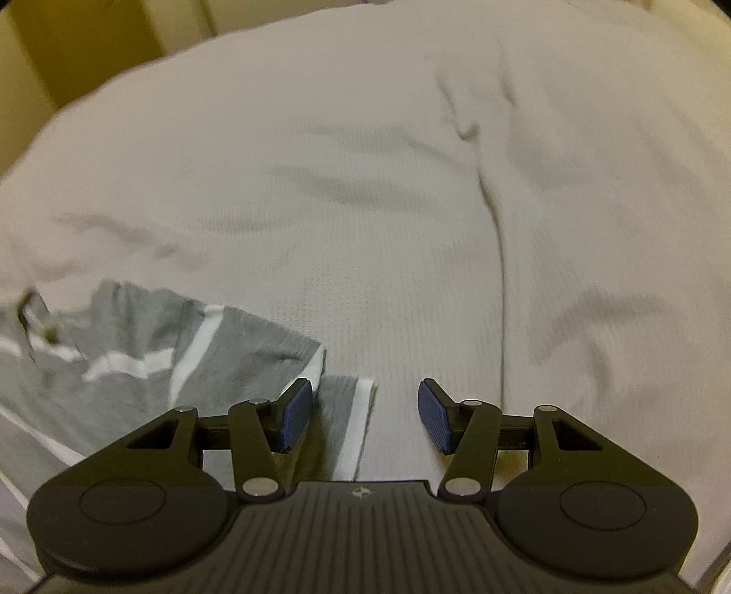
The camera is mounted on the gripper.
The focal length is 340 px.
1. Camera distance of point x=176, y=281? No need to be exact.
225 millimeters
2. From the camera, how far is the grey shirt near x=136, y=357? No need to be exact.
202 millimeters
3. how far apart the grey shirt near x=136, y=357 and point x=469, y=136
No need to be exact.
301 millimeters
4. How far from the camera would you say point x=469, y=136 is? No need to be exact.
240 millimeters
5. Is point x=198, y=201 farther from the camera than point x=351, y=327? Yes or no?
Yes
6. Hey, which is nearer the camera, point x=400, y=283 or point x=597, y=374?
Point x=597, y=374
